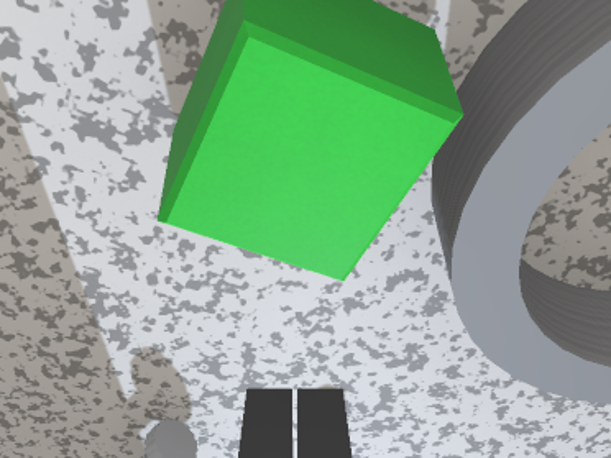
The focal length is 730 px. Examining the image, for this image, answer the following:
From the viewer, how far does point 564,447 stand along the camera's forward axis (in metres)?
0.215

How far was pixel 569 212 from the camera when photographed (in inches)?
6.11

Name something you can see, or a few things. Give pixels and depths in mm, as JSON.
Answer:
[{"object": "block", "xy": [306, 119], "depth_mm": 104}, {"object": "bolt", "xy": [163, 453], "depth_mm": 190}]

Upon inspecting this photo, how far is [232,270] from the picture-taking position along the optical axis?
16.3 cm

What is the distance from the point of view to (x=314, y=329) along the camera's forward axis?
0.177m

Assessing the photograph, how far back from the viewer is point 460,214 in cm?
12.4

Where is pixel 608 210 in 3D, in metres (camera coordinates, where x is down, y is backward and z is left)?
(-0.004, -0.155, -0.064)

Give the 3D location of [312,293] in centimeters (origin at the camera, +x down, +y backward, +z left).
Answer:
(1.5, -16.9, -0.2)

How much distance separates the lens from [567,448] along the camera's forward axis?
216 mm

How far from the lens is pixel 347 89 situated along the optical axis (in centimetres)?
10.1

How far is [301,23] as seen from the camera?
0.103 m
